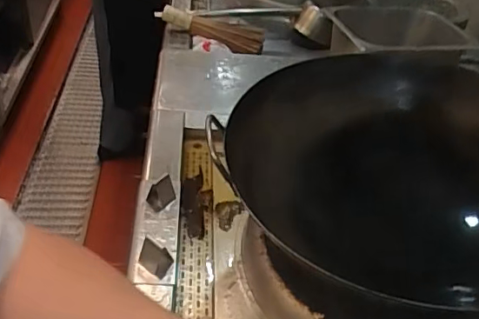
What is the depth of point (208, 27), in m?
1.429
